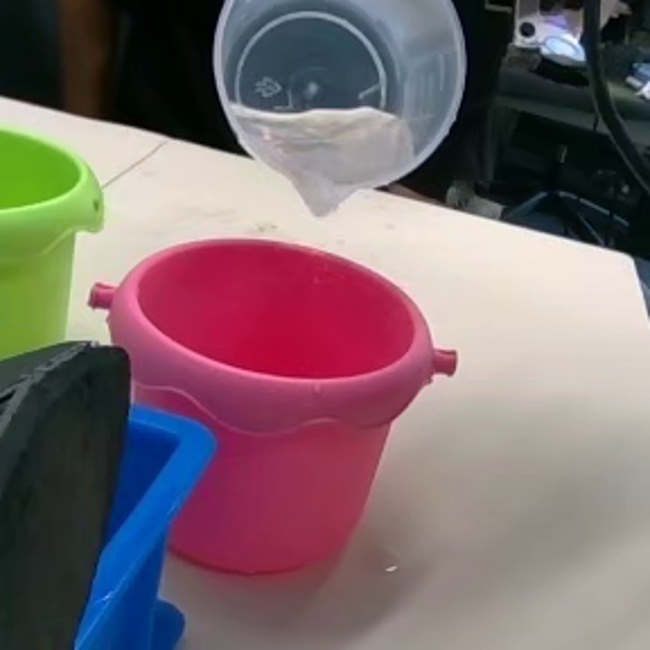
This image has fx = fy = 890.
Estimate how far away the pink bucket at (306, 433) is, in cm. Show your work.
Physical span ≈ 11.6 cm
Edge pixels: (243, 239), (343, 544)
Apparent span = √((343 − 243)² + (544 − 239)²) = 321 px
Distance = focal length × physical span / apparent span = 890 × 11.6 / 321 = 32.2 cm
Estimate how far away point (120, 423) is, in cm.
9.6
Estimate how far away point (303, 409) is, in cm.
25.2
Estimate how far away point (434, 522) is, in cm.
34.8
